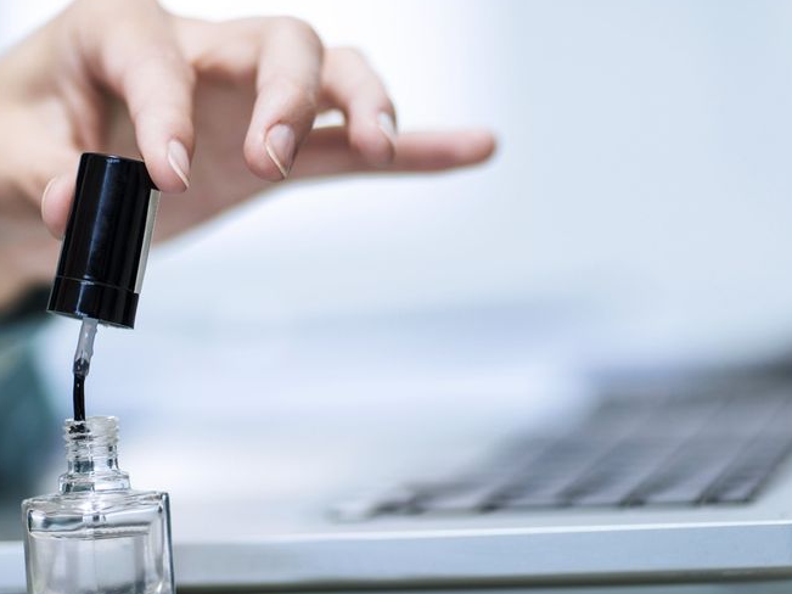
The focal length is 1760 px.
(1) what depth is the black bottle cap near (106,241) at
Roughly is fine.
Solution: That's 0.31 meters.
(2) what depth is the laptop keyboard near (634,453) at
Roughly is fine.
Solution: That's 0.46 meters.
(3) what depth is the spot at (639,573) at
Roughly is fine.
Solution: That's 0.33 meters.
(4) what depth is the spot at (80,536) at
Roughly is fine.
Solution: That's 0.31 meters.
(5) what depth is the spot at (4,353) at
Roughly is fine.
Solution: That's 0.56 meters.
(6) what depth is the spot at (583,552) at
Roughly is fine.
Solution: That's 0.33 meters.
